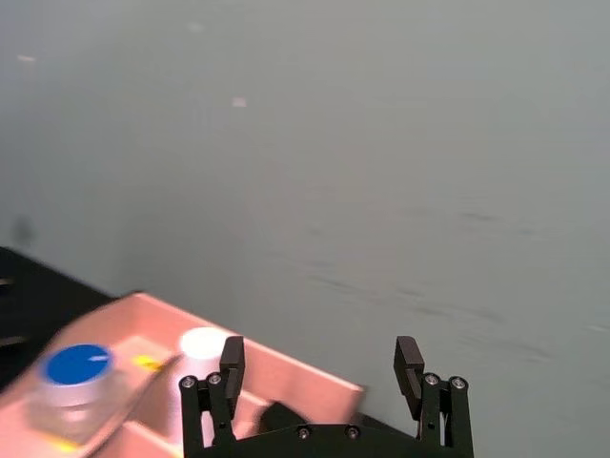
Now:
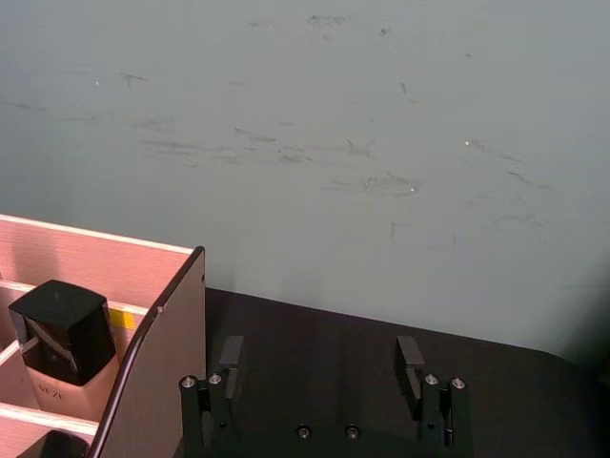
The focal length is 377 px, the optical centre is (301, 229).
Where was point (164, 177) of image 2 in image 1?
[320, 305]
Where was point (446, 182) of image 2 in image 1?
[575, 358]
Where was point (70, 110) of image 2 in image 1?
[262, 245]
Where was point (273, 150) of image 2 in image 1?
[415, 302]
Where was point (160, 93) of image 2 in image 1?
[333, 246]
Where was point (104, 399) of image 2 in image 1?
out of view
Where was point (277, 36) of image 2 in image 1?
[433, 222]
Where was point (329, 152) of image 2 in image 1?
[464, 312]
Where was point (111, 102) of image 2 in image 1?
[294, 245]
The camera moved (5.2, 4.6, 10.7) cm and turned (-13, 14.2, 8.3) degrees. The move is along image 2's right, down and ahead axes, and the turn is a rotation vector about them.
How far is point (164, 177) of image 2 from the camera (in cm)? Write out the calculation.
In image 1: (320, 305)
Lens distortion: small
Without the rotation = (320, 305) rotated by (13, -14.2, -8.3) degrees = (231, 222)
Parallax in x = 231 - 164 = 67 px
Pixels from centre = 231 - 301 = -70 px
Depth = (focal length * move right - pixels from centre * move ahead) / parallax = (377 * 5.2 - (-70) * 10.7) / 67 = (1960.4 - (-749)) / 67 = 2709.4 / 67 = 40.4 cm
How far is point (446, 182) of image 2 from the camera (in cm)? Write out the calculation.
In image 1: (575, 358)
Lens distortion: small
Without the rotation = (575, 358) rotated by (13, -14.2, -8.3) degrees = (452, 230)
Parallax in y = 230 - 182 = 48 px
Pixels from centre = 230 - 229 = 1 px
Depth = (focal length * move down - pixels from centre * move ahead) / parallax = (377 * 4.6 - 1 * 10.7) / 48 = (1734.2 - 10.7) / 48 = 1723.5 / 48 = 35.9 cm
